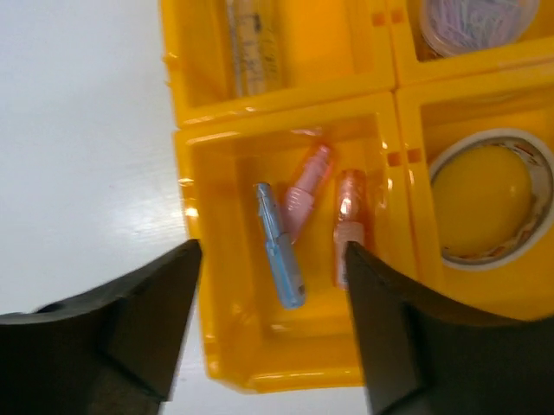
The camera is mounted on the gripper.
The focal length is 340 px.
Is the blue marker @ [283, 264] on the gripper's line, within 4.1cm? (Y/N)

N

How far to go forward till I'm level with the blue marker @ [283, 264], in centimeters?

3.5cm

